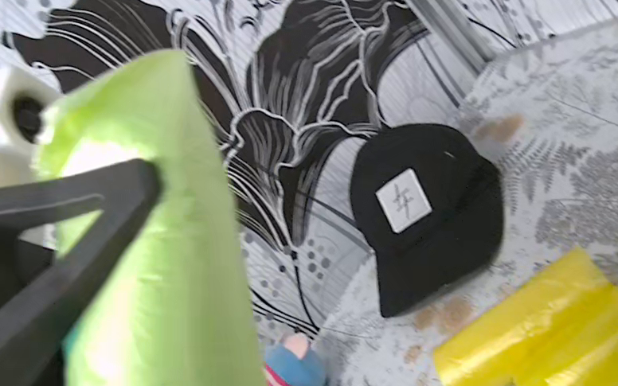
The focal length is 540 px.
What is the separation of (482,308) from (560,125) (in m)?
0.206

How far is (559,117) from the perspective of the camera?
563 millimetres

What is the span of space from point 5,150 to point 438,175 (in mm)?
431

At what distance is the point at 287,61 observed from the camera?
0.730 meters

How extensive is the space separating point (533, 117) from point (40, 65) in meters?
0.548

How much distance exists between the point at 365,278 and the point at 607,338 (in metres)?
0.379

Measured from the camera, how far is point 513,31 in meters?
0.756

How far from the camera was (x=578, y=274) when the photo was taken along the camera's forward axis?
0.354 metres

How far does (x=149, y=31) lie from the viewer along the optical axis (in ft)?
2.174

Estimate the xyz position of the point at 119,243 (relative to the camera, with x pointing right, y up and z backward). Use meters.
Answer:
(-0.054, -0.014, -0.155)

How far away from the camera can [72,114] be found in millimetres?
182

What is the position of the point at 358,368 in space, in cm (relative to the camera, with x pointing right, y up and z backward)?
(5.5, -18.0, -56.4)

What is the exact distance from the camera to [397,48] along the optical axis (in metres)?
0.794

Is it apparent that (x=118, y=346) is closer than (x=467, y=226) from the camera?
Yes

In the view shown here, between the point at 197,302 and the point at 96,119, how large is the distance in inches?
2.75

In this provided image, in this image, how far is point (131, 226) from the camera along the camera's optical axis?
0.156 m

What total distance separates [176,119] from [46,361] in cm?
7.9

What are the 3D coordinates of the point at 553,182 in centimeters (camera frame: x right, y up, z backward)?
(23.3, 0.7, -50.7)

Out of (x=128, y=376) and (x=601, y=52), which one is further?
(x=601, y=52)

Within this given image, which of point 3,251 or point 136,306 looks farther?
point 3,251

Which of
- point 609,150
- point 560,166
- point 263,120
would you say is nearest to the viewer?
point 609,150

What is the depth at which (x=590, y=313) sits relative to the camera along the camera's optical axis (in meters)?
0.333

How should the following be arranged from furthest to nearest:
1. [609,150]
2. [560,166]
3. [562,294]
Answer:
1. [560,166]
2. [609,150]
3. [562,294]
